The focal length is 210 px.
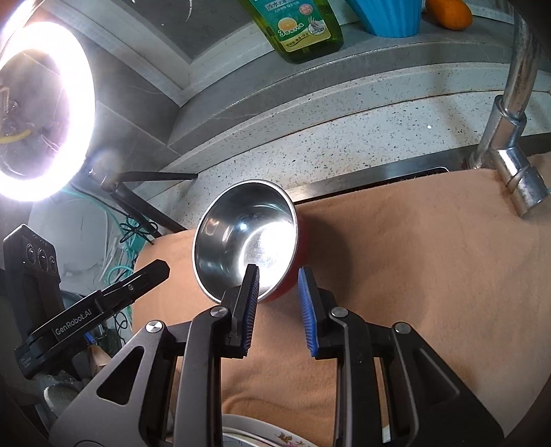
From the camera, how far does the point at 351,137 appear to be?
9.84 inches

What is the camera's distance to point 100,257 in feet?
1.439

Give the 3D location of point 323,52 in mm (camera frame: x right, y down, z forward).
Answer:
(58, -204, 199)

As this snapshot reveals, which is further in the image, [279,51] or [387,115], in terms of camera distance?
[387,115]

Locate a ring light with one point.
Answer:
(41, 110)

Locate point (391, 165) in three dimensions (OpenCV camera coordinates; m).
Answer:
(0.128, -0.058, 0.209)

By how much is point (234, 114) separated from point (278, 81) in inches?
3.25

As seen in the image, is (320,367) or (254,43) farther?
(254,43)

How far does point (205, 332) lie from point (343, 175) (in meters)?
0.219

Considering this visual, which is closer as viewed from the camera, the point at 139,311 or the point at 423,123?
the point at 423,123

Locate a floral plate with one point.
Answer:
[276,435]

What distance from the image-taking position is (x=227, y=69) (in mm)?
301

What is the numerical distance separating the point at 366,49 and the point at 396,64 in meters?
0.042

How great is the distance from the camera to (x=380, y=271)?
0.514 ft

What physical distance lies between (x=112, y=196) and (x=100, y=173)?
0.136ft

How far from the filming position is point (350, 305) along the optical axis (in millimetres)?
158

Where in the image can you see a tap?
[510, 138]

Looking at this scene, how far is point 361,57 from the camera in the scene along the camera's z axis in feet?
0.605

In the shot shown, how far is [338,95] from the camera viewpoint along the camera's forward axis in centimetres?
23.1

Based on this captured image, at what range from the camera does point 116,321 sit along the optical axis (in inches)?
16.27
